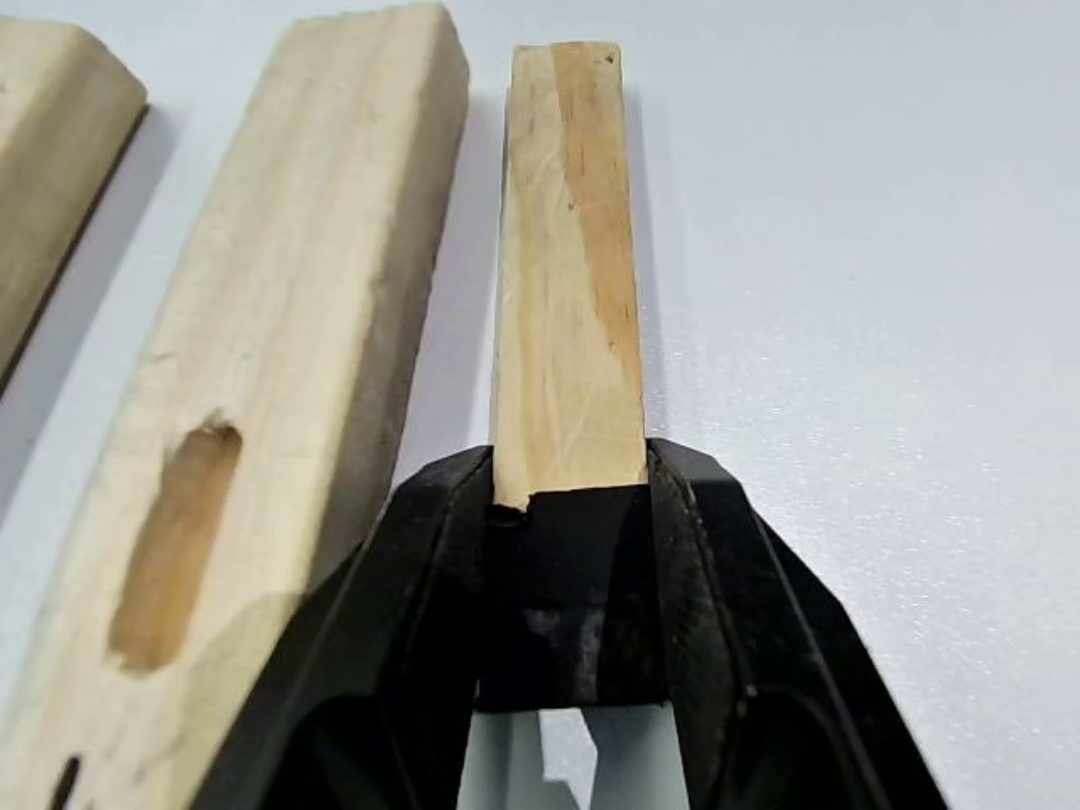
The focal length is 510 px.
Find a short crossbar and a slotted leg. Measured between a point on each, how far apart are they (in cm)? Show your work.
Short crossbar: at (566, 287), depth ≈ 11.0 cm
Slotted leg: at (238, 439), depth ≈ 8.6 cm
Difference across the image ≈ 6.4 cm
Depth difference = 11.0 - 8.6 = 2.4 cm
Distance = √(difference across the image² + depth difference²) = √(6.4² + 2.4²) = 6.8 cm
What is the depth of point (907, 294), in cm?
11.2
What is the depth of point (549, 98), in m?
0.130
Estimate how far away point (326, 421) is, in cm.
8.4
